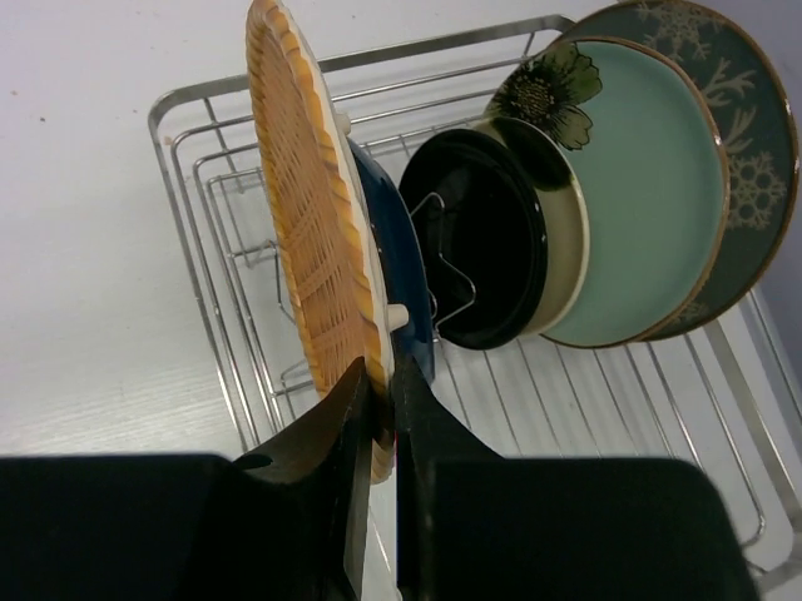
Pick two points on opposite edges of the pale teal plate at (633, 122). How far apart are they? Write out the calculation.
Actual size ≈ 18.0 cm
Edge pixels: (582, 40), (657, 330)
Apparent size = sqrt((657 - 582)^2 + (330 - 40)^2) = 300 px
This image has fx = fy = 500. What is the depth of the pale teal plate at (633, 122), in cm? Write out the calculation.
Depth = focal length * actual size / apparent size = 500 * 18.0 / 300 = 30.0 cm
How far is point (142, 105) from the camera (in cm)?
40.5
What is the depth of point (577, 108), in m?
0.32
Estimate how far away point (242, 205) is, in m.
0.40
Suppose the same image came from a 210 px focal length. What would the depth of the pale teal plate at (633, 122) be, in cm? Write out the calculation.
Depth = focal length * actual size / apparent size = 210 * 18.0 / 300 = 12.6 cm
